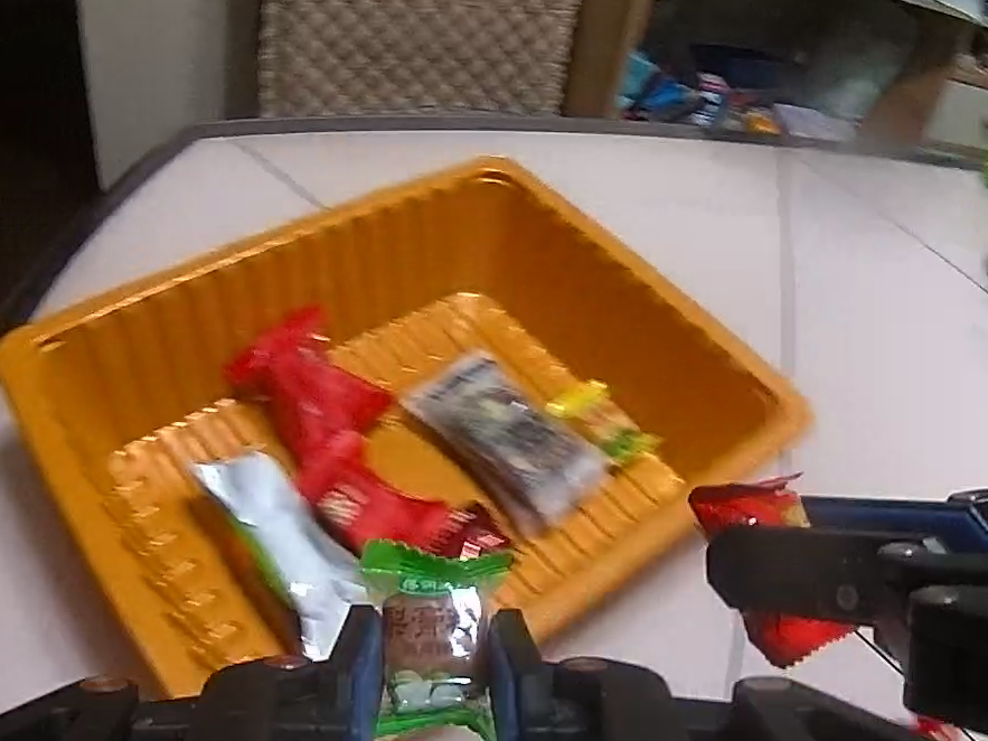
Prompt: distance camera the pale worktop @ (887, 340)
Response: 483 mm

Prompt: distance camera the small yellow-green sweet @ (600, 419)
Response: 386 mm

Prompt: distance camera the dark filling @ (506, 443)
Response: 354 mm

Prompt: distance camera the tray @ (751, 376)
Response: 344 mm

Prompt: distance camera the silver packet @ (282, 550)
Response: 306 mm

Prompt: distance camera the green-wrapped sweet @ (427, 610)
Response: 151 mm

